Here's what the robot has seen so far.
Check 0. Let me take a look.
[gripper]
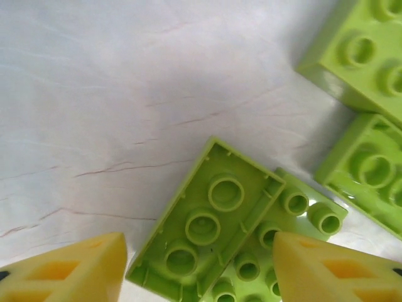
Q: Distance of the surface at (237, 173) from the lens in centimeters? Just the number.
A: 9.7
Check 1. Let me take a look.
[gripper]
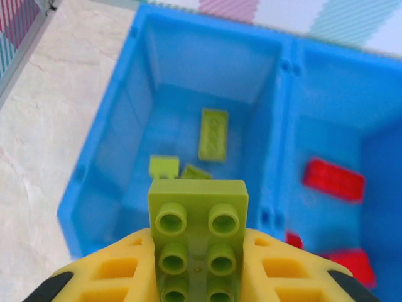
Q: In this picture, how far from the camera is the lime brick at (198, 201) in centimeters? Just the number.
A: 7.7
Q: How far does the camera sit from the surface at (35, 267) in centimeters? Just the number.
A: 25.9
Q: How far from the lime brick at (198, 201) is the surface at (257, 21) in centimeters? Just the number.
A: 39.1
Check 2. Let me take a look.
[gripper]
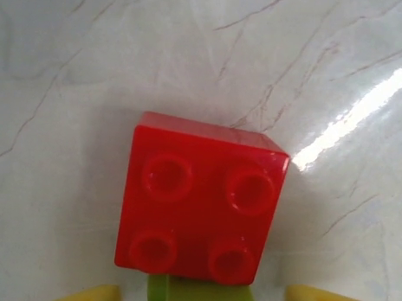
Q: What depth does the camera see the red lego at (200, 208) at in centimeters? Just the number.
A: 6.9
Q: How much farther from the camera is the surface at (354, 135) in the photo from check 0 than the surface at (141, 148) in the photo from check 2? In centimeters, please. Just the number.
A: 2.4
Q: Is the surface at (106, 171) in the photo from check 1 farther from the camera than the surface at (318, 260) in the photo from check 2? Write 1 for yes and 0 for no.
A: 1
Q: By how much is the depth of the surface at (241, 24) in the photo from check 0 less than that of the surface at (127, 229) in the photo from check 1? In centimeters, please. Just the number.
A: 18.3
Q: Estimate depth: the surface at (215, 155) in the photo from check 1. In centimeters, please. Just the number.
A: 29.5
